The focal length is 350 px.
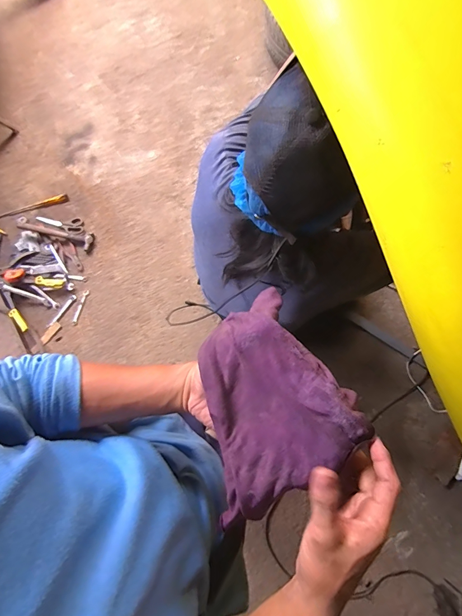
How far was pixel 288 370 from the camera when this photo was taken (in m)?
0.321

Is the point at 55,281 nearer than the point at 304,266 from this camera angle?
No

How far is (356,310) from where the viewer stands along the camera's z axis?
1.382m

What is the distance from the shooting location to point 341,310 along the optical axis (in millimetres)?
1400

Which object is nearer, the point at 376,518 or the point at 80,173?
the point at 376,518

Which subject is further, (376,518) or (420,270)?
(420,270)

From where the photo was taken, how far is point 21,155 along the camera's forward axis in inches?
66.74

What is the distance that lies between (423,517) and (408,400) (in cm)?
40.2

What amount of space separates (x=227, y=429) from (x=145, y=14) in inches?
94.31

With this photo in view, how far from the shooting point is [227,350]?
34.0 centimetres

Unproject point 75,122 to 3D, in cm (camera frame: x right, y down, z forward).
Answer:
(-76.2, -91.6, 176.5)

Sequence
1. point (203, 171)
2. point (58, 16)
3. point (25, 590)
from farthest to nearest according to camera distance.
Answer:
1. point (58, 16)
2. point (203, 171)
3. point (25, 590)

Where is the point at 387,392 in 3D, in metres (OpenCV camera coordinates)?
(0.600, 0.322, 1.311)

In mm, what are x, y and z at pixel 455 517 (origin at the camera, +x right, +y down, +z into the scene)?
(813, 760, 1233)

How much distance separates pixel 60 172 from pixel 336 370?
150.2 cm

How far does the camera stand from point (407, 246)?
0.336 metres

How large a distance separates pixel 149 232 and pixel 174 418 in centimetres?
113.1

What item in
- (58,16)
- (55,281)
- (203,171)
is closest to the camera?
(203,171)

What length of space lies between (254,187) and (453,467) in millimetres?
1329

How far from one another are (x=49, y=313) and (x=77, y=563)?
1.416m

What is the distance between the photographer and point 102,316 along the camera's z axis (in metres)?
1.448

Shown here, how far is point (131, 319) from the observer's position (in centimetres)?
143.3

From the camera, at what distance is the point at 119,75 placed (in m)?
1.818
